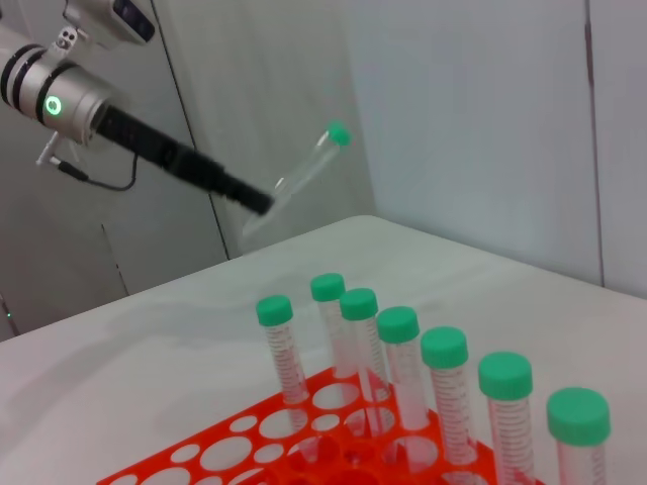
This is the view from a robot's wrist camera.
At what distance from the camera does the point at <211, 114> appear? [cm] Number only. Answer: 140.8
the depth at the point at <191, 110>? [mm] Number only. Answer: 1489
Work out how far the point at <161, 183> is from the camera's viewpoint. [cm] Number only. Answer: 153.8
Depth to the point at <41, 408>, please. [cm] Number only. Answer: 53.8
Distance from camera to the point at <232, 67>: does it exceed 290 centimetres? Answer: Nope
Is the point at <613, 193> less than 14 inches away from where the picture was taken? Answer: Nope
